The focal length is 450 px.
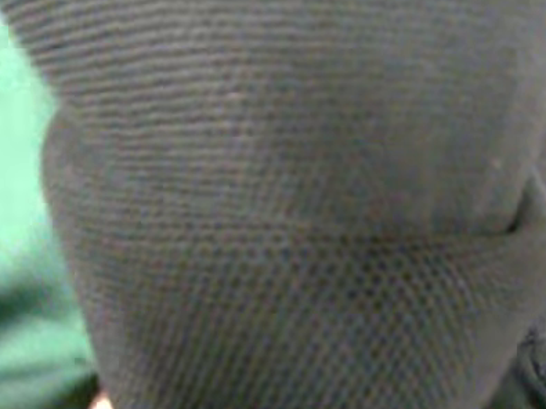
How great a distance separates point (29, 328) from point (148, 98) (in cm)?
11.1

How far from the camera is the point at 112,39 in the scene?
0.056 m

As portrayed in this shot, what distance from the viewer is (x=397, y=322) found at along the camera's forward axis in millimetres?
60

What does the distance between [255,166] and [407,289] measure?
0.086ft

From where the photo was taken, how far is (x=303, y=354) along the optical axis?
5.8 centimetres

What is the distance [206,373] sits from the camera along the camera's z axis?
6.0cm

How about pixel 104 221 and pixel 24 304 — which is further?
pixel 24 304

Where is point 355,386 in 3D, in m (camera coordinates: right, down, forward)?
(0.011, 0.025, 0.060)

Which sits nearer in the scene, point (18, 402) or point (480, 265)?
point (480, 265)

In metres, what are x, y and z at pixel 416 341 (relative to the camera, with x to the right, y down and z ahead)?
(0.020, 0.019, 0.061)

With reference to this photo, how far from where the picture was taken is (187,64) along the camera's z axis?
2.13 inches

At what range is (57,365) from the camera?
0.455ft

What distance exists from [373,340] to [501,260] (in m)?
0.024

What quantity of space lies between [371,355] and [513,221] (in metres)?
0.032

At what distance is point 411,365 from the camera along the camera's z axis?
61mm

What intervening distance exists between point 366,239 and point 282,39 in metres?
0.028

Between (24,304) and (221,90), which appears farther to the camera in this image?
(24,304)

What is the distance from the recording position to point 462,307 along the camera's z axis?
62 mm

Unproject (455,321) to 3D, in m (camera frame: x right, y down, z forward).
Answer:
(0.026, 0.017, 0.062)

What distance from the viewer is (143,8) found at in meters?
0.054
